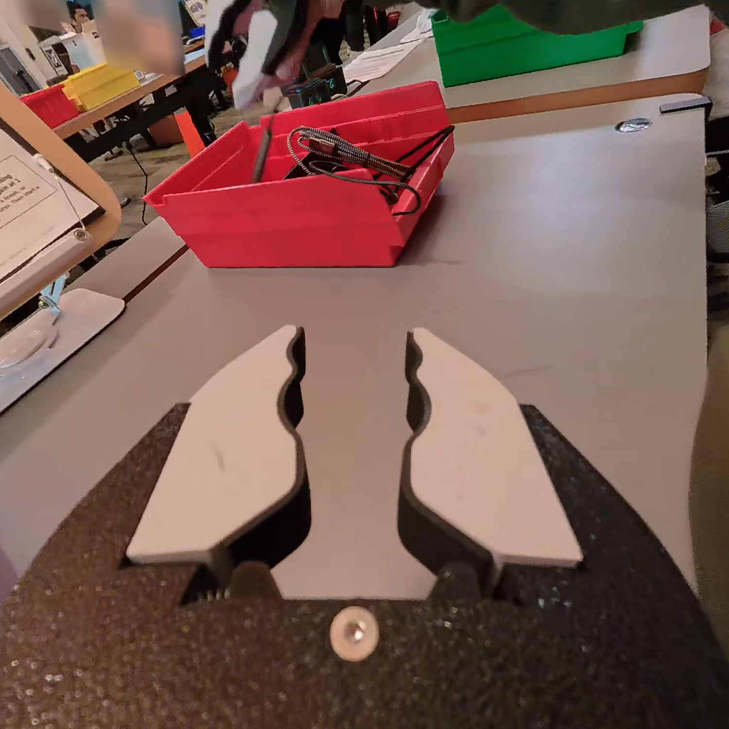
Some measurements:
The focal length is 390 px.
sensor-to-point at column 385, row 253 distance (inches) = 15
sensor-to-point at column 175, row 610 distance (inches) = 2
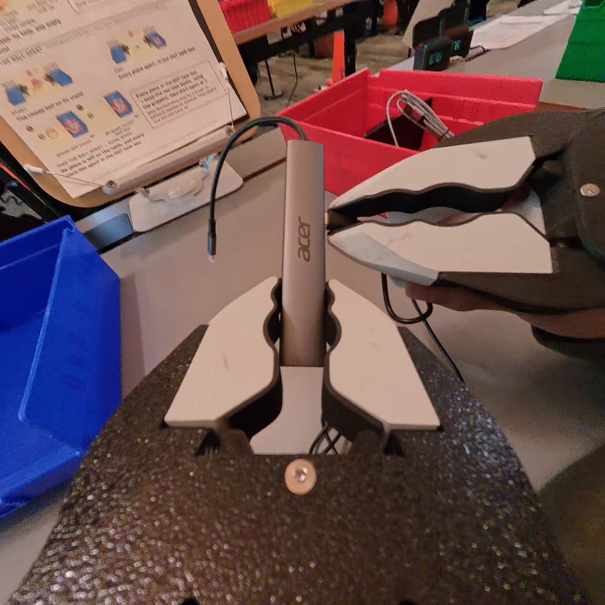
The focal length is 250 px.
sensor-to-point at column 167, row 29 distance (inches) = 14
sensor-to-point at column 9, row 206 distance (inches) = 69
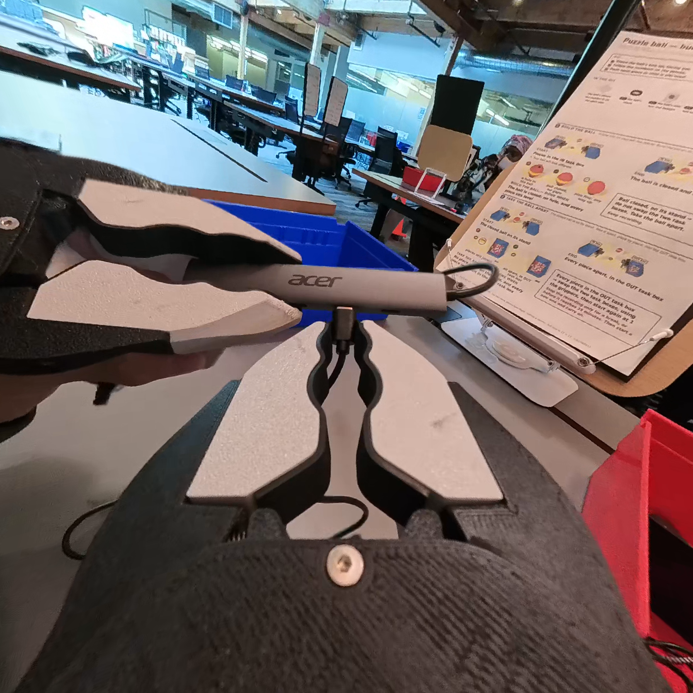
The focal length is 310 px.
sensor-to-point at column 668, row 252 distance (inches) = 15
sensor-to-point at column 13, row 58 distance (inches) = 73
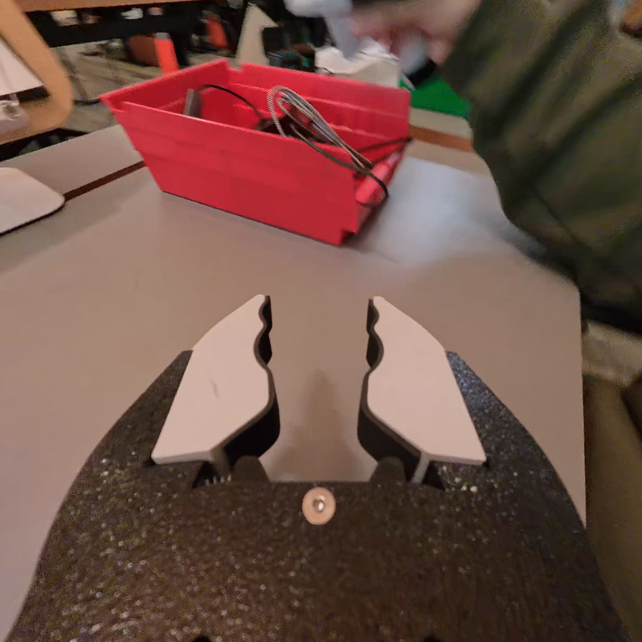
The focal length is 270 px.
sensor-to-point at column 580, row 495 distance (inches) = 7
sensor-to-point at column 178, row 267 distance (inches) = 11
